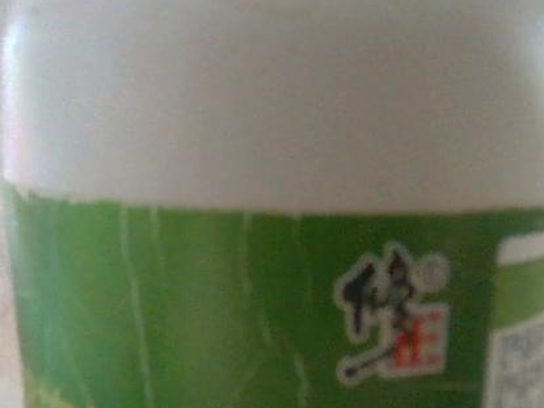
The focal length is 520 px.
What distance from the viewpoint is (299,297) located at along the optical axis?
0.043 meters

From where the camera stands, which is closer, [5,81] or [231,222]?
[231,222]

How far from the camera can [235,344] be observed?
4.3cm

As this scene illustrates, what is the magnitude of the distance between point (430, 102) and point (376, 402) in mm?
26

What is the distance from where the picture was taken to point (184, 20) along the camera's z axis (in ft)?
0.139

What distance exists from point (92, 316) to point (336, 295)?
0.85 inches

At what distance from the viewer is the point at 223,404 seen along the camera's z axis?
0.043 metres

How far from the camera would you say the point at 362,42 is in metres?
0.043

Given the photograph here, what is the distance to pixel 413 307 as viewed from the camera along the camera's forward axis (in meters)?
0.044

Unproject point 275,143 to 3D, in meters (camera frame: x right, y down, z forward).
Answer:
(0.000, -0.005, 0.042)

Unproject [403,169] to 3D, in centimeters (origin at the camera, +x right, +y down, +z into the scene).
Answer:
(1.1, -0.3, 4.4)

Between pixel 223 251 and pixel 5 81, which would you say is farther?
pixel 5 81

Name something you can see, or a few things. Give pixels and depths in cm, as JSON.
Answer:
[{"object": "white bottle", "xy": [296, 105], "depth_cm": 4.2}]

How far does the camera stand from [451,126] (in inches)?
1.82

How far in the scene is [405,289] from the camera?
44mm

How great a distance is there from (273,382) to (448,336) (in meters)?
0.016

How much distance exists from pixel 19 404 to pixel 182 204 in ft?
1.340
